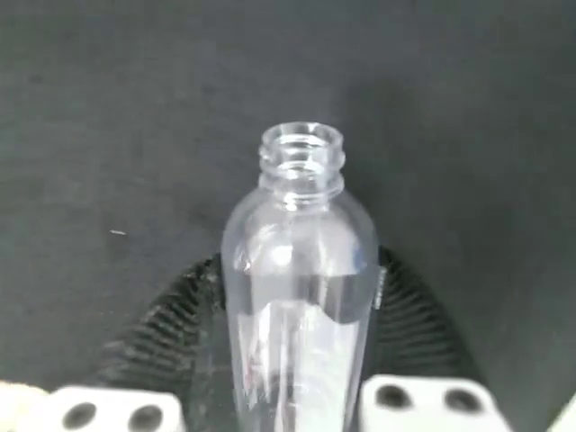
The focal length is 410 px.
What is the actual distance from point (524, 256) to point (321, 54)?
0.10m

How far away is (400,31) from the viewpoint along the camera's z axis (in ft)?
0.38

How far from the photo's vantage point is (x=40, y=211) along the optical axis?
14.0 cm

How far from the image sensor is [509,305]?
0.15 metres

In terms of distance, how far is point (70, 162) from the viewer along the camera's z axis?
0.433 feet

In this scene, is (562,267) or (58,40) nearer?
(58,40)

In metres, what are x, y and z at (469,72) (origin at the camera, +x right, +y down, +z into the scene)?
(0.055, -0.041, 0.121)

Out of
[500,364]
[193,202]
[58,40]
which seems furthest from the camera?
[500,364]

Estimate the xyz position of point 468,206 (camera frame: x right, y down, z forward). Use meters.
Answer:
(0.062, -0.001, 0.138)

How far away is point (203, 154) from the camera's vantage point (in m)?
0.13

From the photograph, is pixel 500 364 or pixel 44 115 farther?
pixel 500 364

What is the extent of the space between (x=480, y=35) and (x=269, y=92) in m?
0.06

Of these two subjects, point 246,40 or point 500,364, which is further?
point 500,364

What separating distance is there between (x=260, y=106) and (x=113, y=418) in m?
0.09

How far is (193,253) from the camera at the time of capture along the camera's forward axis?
0.481ft

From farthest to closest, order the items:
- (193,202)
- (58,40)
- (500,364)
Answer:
1. (500,364)
2. (193,202)
3. (58,40)

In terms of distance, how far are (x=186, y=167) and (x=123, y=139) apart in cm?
2.1

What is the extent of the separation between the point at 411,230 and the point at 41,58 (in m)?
0.13

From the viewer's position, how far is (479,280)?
0.15 metres

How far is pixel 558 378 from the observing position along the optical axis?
0.17m

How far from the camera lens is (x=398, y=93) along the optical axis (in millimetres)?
123

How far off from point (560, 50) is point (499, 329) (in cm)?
10.1

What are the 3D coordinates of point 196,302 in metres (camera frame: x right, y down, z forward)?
(-0.022, 0.024, 0.107)
